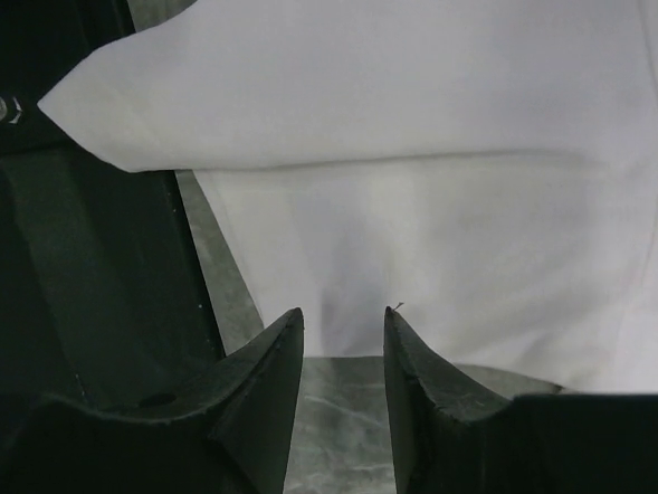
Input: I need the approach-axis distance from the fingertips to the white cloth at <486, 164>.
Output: approximately 5.9 cm
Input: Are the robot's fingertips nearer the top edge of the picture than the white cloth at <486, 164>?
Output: no
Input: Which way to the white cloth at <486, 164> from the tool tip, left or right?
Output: right
